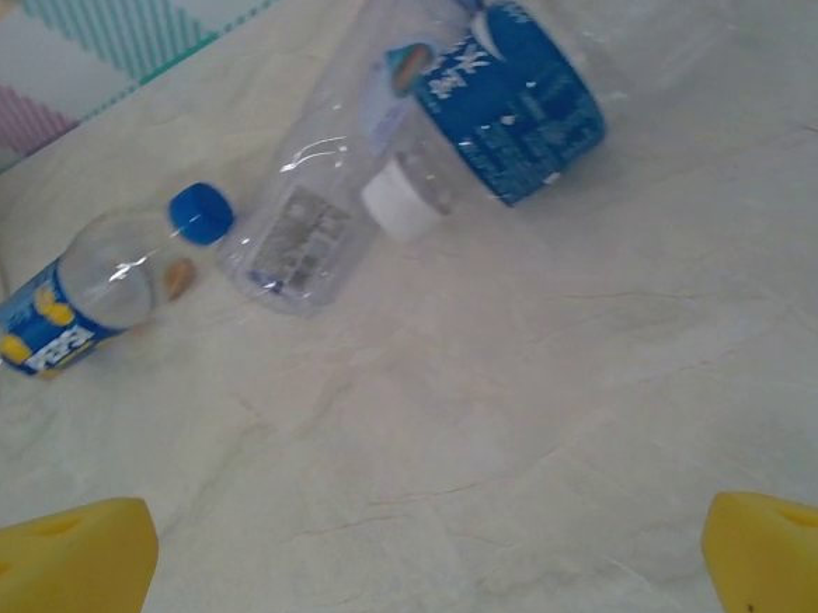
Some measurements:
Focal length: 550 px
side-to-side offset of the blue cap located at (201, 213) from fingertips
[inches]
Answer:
4.5 inches left
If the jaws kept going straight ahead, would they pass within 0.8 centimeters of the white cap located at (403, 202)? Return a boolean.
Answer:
false
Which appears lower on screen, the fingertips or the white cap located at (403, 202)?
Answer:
the fingertips
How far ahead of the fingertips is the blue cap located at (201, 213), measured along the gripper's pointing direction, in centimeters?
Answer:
21.0 centimeters
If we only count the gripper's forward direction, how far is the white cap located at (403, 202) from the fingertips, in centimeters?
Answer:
14.4 centimeters
